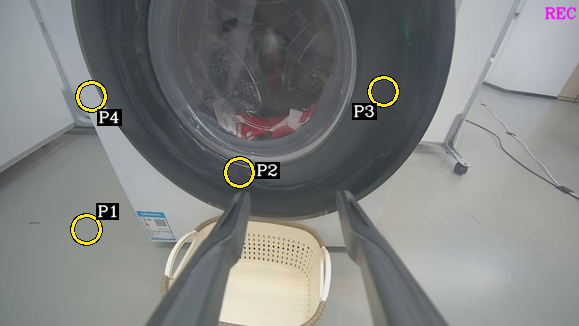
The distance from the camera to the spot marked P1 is 56.5 cm.
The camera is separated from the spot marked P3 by 29.5 cm.
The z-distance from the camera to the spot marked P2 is 37.0 cm.
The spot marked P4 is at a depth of 32.9 cm.
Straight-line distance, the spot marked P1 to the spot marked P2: 52.4 cm.
